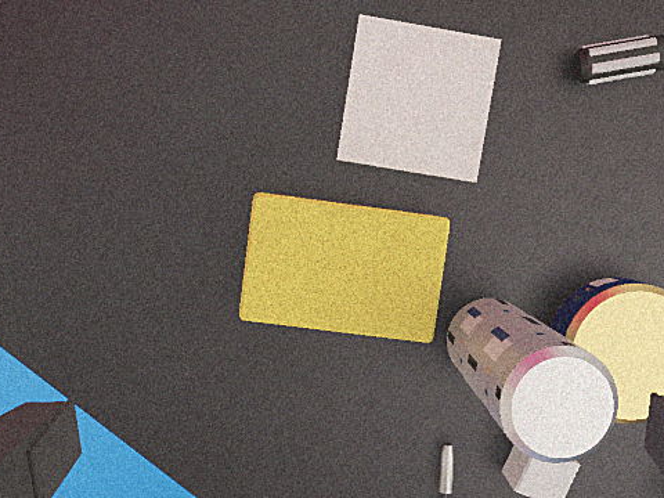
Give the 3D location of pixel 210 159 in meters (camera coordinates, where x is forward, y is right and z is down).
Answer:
(0.405, -0.073, -0.054)

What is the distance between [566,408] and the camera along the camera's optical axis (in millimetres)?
284

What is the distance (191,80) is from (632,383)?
0.32 m

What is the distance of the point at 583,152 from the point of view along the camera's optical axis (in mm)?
407

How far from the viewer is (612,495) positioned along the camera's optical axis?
0.43 metres

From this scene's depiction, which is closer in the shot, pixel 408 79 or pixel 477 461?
pixel 408 79

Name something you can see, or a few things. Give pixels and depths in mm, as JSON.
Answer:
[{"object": "sponge", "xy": [343, 267], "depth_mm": 384}, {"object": "can", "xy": [533, 381], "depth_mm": 283}, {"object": "cube", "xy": [538, 476], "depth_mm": 395}, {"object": "tile", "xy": [418, 98], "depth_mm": 397}, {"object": "screwdriver", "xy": [631, 57], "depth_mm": 381}, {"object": "plug", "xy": [446, 469], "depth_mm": 416}]

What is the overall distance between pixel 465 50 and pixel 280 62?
0.11m

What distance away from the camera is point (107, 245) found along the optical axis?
1.342ft

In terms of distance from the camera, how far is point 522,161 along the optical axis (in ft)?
1.34

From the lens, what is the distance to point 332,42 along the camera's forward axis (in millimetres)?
400

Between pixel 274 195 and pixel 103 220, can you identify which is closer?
pixel 274 195

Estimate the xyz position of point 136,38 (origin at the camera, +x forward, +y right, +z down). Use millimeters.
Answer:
(398, -115, -125)

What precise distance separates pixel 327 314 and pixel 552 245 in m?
0.15

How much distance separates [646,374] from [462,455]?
12.4cm

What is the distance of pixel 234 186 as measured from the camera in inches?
16.01

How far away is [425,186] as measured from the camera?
40.8 centimetres
